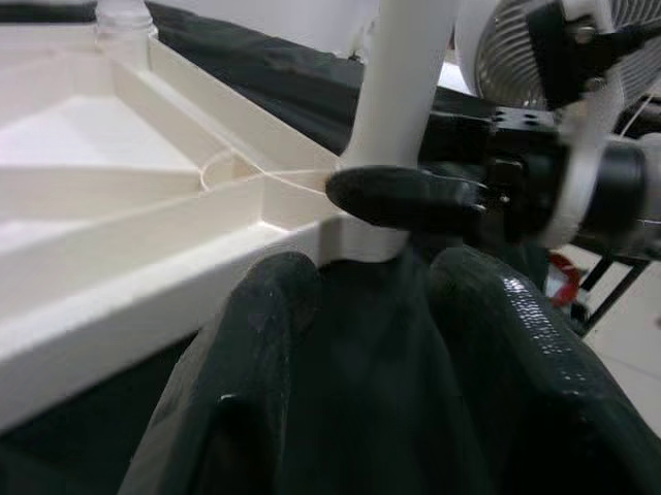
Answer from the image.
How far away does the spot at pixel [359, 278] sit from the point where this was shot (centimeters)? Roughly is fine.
21 centimeters
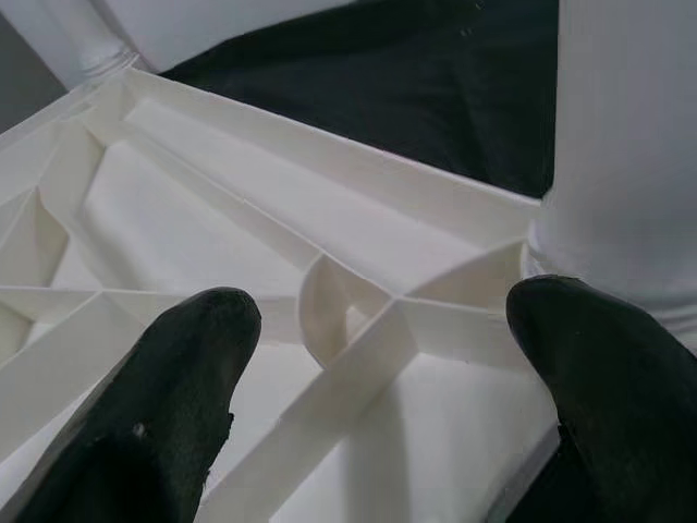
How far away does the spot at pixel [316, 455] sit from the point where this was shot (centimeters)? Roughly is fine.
14 centimeters
